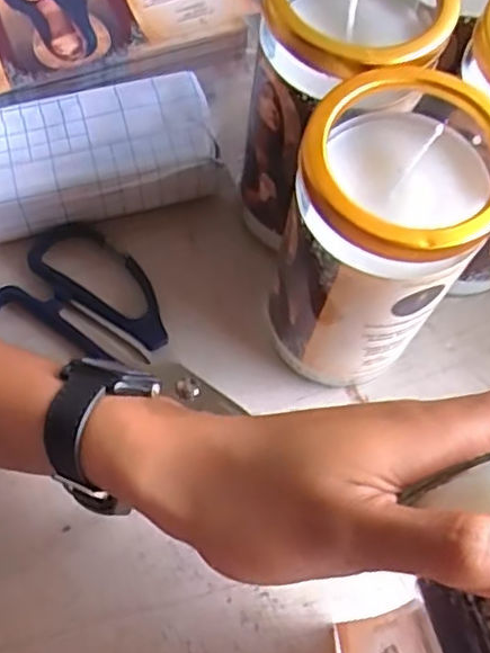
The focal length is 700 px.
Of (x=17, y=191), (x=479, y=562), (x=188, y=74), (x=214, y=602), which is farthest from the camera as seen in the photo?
(x=188, y=74)

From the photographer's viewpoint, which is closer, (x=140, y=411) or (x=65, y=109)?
(x=140, y=411)

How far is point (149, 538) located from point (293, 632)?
0.074 meters

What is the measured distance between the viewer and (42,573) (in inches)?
11.83

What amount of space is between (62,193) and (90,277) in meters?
0.045

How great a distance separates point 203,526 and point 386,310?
0.105 meters

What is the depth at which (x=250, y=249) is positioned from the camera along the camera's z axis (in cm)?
38.0

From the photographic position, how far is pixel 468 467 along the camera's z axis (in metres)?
0.195

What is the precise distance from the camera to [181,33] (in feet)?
1.269

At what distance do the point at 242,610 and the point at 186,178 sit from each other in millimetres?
213

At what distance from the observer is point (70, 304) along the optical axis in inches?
13.65

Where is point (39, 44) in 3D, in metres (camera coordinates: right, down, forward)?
(-0.114, -0.156, 0.385)

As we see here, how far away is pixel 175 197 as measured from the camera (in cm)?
37.3

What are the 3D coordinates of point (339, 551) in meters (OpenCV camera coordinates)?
(0.025, 0.060, 0.187)

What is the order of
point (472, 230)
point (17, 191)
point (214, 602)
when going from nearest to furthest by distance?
point (472, 230), point (214, 602), point (17, 191)

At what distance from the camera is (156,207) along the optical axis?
0.375 m

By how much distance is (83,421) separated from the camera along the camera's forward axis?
0.224 metres

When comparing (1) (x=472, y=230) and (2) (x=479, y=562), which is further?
(1) (x=472, y=230)

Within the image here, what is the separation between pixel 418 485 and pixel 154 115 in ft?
0.800

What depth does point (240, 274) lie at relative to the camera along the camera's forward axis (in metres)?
0.371

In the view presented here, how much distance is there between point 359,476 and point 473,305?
0.675ft

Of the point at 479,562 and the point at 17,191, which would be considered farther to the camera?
the point at 17,191

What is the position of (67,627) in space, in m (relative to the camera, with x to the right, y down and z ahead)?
(-0.077, 0.131, 0.293)
